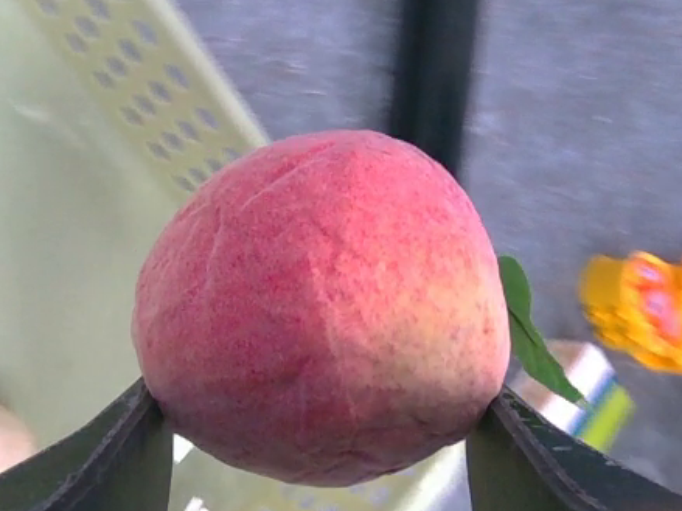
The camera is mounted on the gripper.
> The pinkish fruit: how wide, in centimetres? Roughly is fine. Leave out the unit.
6
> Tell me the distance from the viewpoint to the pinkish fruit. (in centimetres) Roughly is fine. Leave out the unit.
10
